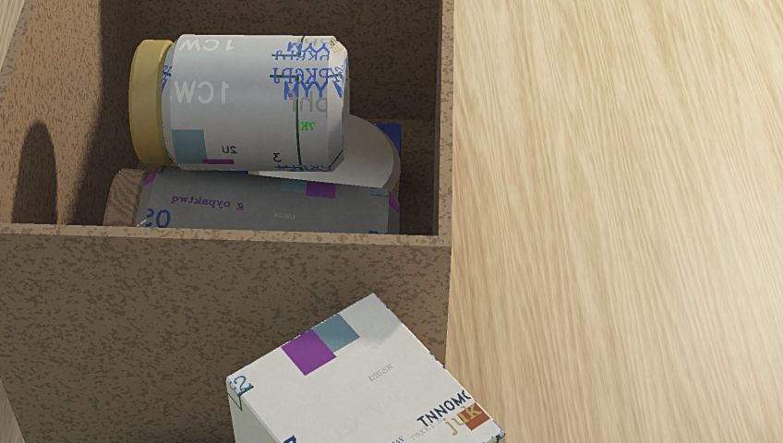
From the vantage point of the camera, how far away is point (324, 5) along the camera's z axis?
0.806 metres

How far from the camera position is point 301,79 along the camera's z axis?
1.962 ft

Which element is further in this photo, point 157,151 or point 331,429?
point 157,151

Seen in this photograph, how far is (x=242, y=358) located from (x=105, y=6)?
26.8 centimetres

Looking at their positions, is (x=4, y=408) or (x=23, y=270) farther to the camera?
(x=4, y=408)

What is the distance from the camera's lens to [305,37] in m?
0.619

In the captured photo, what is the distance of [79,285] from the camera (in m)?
0.545

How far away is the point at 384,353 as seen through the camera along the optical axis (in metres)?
0.502

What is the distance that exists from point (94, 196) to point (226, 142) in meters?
0.161

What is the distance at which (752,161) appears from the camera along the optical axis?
855mm

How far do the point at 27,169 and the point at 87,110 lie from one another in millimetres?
111

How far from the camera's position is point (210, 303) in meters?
0.550

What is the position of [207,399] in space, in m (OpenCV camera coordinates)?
(-0.084, 0.081, 0.604)

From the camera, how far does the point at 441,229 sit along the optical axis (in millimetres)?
523

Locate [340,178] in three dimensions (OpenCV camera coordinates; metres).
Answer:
(-0.028, -0.024, 0.729)

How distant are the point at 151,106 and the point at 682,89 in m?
0.430

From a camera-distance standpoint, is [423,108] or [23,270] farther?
[423,108]
